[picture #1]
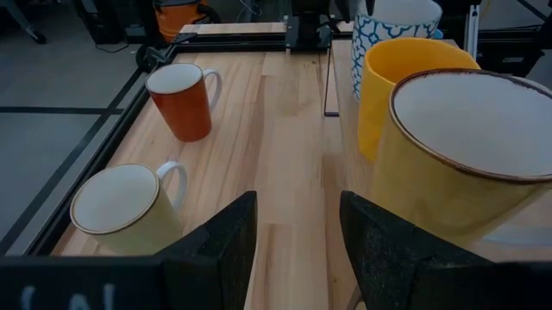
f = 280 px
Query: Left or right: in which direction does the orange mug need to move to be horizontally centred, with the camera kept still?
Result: right
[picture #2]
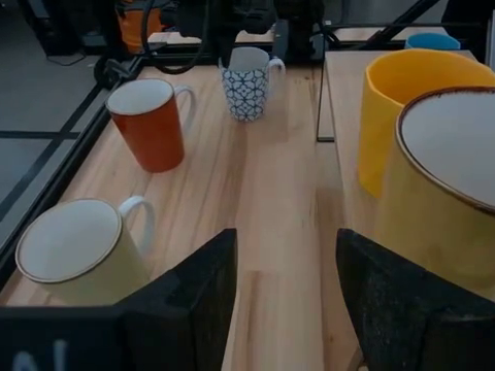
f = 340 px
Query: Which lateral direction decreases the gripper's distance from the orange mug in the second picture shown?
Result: left
